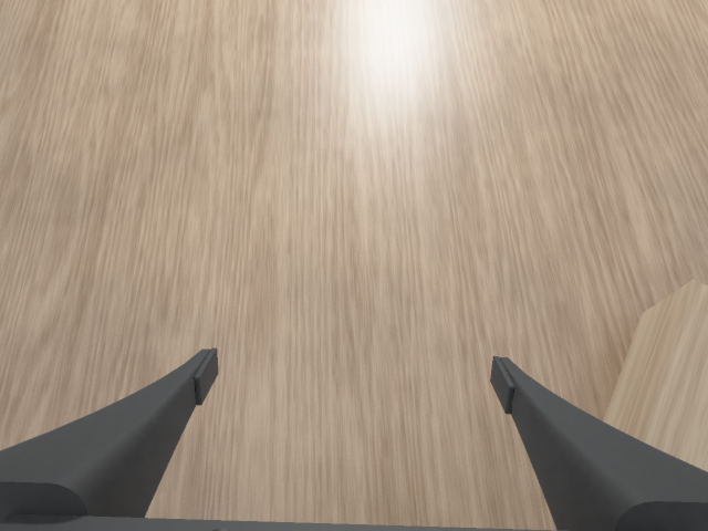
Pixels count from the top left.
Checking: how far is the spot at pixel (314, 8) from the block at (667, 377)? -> About 9.7 in.
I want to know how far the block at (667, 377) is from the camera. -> About 6.0 in.
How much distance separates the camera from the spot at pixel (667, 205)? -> About 8.6 in.
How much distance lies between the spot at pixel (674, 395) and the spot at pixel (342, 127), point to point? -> About 6.8 in.
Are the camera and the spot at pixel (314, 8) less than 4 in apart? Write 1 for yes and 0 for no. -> 0
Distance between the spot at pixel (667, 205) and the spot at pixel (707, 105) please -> About 2.6 in.
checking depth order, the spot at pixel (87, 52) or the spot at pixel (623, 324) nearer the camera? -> The spot at pixel (623, 324).
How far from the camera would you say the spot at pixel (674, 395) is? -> About 5.9 in.
